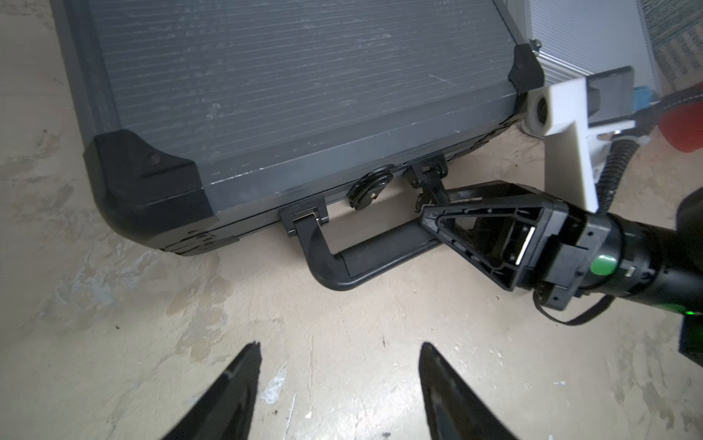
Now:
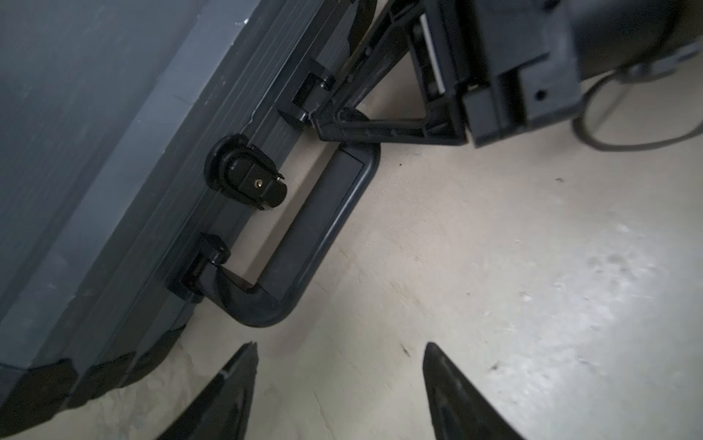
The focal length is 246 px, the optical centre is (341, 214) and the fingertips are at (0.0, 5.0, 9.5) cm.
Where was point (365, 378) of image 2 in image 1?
[351, 346]
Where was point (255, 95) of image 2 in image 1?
[416, 154]
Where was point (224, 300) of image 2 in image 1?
[309, 250]
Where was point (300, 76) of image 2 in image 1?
[434, 160]
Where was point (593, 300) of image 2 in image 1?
[484, 366]
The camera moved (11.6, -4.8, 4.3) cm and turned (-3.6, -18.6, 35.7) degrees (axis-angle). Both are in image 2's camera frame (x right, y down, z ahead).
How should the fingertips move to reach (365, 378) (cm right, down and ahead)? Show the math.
Same point in image 1: (351, 346)
Lens distortion: small
Without the rotation = (351, 346) rotated by (3.6, 18.6, -35.7) degrees = (509, 283)
Shift in x = 509 - 365 = 144 px
Pixels from centre = 509 - 341 = 168 px
Depth = (focal length · move right - pixels from centre · move ahead) / shift = (246 · 11.6 - 168 · 4.3) / 144 = (2853.6 - 722.4) / 144 = 2131.2 / 144 = 14.8 cm
Right of the camera ≈ 1.4 cm
Down from the camera ≈ 9.2 cm
From the fingertips = (right, down, depth) - fingertips = (1.4, 9.2, 14.8) - (0.0, 5.0, 9.5) = (1.4, 4.2, 5.3) cm
Is that point where the fingertips would close? no
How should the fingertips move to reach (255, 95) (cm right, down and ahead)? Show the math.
Same point in image 1: (416, 154)
Lens distortion: small
Without the rotation = (416, 154) rotated by (3.6, 18.6, -35.7) degrees = (447, 64)
Shift in x = 447 - 255 = 192 px
Pixels from centre = 447 - 341 = 106 px
Depth = (focal length · move right - pixels from centre · move ahead) / shift = (246 · 11.6 - 106 · 4.3) / 192 = (2853.6 - 455.8) / 192 = 2397.8 / 192 = 12.5 cm
Right of the camera ≈ -4.3 cm
Down from the camera ≈ -5.6 cm
From the fingertips = (right, down, depth) - fingertips = (-4.3, -5.6, 12.5) - (0.0, 5.0, 9.5) = (-4.3, -10.6, 3.0) cm
Is that point where the fingertips would close? no
